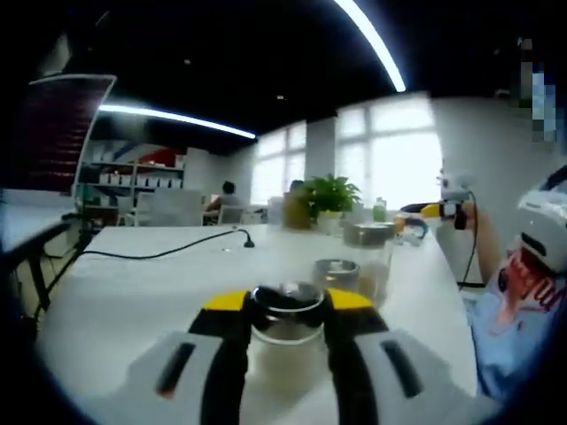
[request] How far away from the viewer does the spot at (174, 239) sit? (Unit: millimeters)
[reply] approx. 594 mm
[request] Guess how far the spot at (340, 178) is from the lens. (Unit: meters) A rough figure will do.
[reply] approx. 1.13 m
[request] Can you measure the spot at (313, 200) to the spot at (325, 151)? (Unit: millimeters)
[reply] approx. 2263 mm
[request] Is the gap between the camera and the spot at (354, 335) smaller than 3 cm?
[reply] nope
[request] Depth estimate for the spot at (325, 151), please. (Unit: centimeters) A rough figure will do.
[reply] approx. 312 cm
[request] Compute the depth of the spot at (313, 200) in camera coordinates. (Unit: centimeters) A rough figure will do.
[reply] approx. 114 cm
